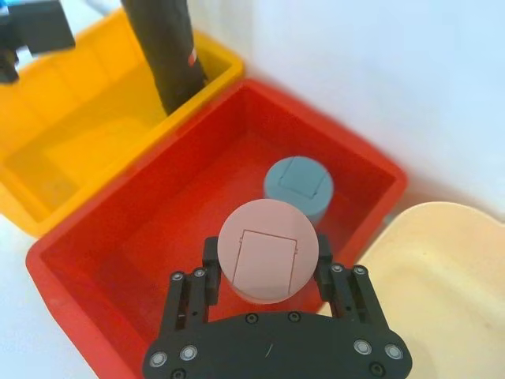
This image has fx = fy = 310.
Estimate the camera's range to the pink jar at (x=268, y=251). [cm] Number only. 14.8
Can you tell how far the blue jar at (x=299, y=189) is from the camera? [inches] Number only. 8.7
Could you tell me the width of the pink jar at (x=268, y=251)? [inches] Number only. 1.9
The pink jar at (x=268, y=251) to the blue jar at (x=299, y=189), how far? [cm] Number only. 8.2
